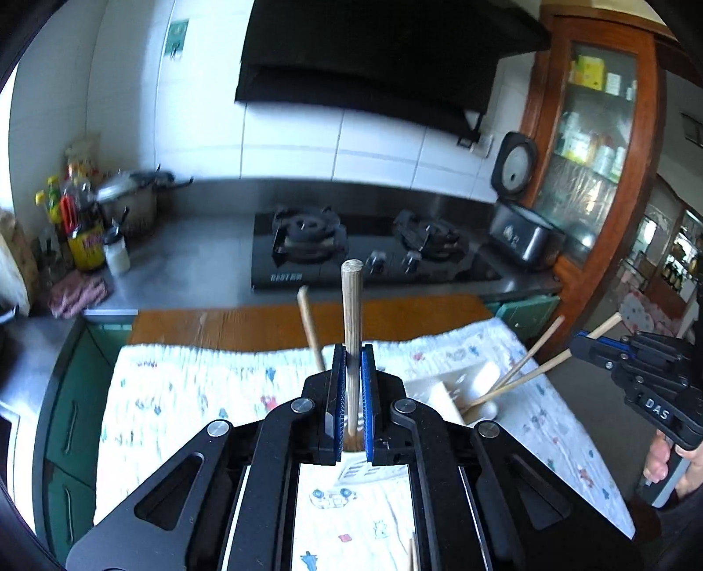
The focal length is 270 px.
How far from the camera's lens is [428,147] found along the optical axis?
946 millimetres

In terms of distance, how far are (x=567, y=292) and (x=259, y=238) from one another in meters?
1.167

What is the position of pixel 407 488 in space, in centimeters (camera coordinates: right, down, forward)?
(6.6, 25.3, 26.0)

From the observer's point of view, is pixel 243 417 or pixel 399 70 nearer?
pixel 243 417

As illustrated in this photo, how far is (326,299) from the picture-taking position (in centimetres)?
57.3

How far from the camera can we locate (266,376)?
371 millimetres

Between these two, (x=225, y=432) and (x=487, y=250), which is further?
(x=487, y=250)

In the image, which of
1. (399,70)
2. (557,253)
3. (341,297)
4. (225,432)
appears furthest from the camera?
(557,253)

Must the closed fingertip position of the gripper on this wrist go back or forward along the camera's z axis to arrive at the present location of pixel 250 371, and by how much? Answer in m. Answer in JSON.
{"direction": "forward", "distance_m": 0.241}

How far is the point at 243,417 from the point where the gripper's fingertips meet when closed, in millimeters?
272

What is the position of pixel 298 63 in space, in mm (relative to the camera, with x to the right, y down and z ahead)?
(-163, -636, 577)

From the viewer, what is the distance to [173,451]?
23.7cm

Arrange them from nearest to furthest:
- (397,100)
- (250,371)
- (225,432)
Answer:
1. (225,432)
2. (250,371)
3. (397,100)

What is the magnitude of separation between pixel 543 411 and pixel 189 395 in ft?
1.944

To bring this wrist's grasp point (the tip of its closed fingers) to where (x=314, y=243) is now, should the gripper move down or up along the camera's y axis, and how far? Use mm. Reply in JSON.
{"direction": "up", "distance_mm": 144}

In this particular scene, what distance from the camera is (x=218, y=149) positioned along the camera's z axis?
0.740m

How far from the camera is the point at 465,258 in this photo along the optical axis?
0.861 m

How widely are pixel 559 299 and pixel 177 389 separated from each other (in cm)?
121.7

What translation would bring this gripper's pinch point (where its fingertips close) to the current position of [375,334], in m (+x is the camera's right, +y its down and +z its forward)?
(0.038, 0.058, 0.362)

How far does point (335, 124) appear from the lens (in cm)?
80.8

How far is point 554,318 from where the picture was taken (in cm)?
92.3

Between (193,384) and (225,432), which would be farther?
(193,384)

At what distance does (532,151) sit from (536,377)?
3.130 feet

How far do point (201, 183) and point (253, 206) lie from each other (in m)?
0.211

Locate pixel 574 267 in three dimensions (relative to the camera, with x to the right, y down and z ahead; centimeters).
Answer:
(89.4, -6.6, 83.6)

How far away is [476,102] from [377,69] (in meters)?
0.416

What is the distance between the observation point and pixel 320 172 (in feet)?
2.967
